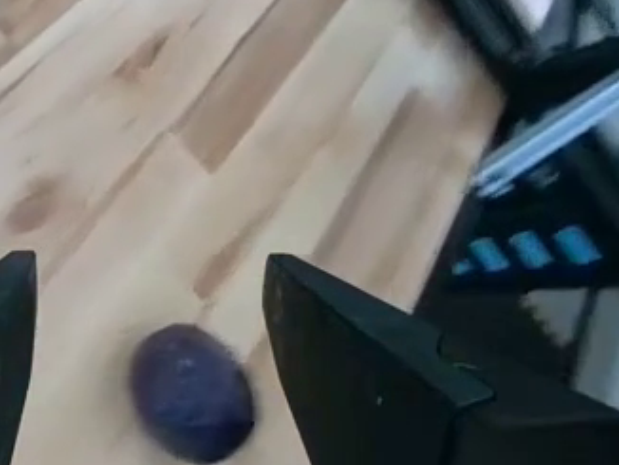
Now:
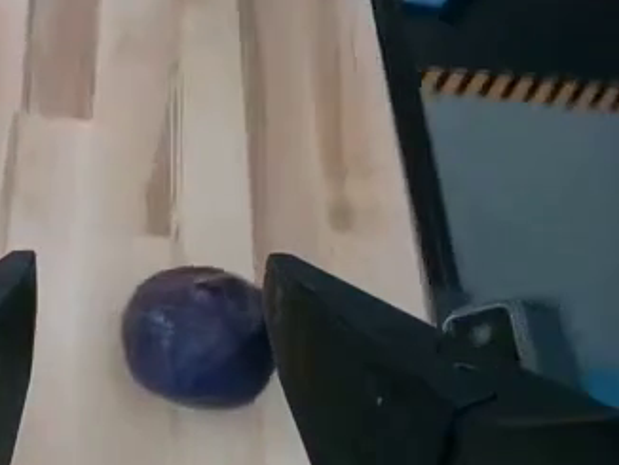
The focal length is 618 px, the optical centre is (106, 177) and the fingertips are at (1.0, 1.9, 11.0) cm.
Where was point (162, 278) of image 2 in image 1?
[182, 329]
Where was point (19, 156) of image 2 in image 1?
[148, 161]
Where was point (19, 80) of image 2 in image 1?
[186, 105]
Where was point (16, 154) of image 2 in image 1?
[147, 158]
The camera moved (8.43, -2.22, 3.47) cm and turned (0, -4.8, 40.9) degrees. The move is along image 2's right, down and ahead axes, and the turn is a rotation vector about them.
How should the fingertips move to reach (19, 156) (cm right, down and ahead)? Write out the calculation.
Same point in image 1: (148, 161)
Lens distortion: small
Corrected for the turn = (148, 161) rotated by (0, 4.8, -40.9) degrees = (175, 119)
Disparity in x = 175 − 19 = 156 px
Pixels from centre = 175 − 106 = 69 px
Depth = (focal length × move right − pixels from centre × move ahead) ÷ disparity = (618 × 8.43 − 69 × 3.47) ÷ 156 = (5209.74 − 239.43) ÷ 156 = 4970.31 ÷ 156 = 31.9 cm
Right of the camera = (x − centre x) × depth ÷ focal length = (19 − 106) × 31.9 ÷ 618 = -4.5 cm
Down from the camera = (y − centre y) × depth ÷ focal length = (156 − 177) × 31.9 ÷ 618 = -1.1 cm
From the fingertips = (right, down, depth) − fingertips = (-4.5, -1.1, 31.9) − (1.0, 1.9, 11.0) = (-5.5, -3.0, 20.9) cm
Between the fingers? no
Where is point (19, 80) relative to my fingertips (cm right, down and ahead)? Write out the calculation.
Same point in image 1: (186, 105)
Lens distortion: small
Corrected for the turn = (186, 105) rotated by (0, 4.8, -40.9) degrees = (167, 51)
Disparity in x = 167 − 19 = 148 px
Pixels from centre = 167 − 106 = 61 px
Depth = (focal length × move right − pixels from centre × move ahead) ÷ disparity = (618 × 8.43 − 61 × 3.47) ÷ 148 = (5209.74 − 211.67) ÷ 148 = 4998.07 ÷ 148 = 33.8 cm
Right of the camera = (x − centre x) × depth ÷ focal length = (19 − 106) × 33.8 ÷ 618 = -4.8 cm
Down from the camera = (y − centre y) × depth ÷ focal length = (80 − 177) × 33.8 ÷ 618 = -5.3 cm
From the fingertips = (right, down, depth) − fingertips = (-4.8, -5.3, 33.8) − (1.0, 1.9, 11.0) = (-5.8, -7.2, 22.8) cm
Between the fingers? no
